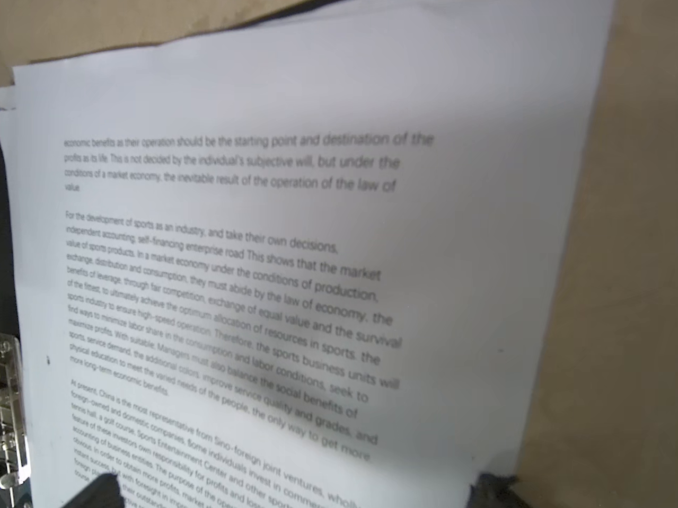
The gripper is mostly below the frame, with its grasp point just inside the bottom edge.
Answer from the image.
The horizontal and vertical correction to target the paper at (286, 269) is 0 centimetres to the left and 4 centimetres up.
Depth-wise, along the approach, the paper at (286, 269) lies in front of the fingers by 5 centimetres.
